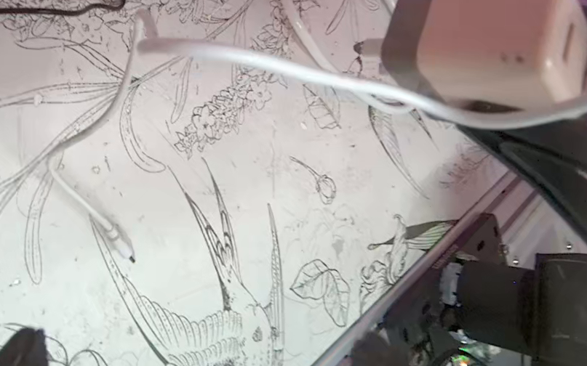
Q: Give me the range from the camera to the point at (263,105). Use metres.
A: 0.338
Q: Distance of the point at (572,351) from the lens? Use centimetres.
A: 41.0
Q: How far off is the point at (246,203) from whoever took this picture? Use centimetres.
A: 32.8
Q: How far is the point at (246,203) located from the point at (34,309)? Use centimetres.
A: 14.1
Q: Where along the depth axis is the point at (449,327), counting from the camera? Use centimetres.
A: 48.9
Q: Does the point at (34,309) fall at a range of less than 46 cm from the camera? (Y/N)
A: Y
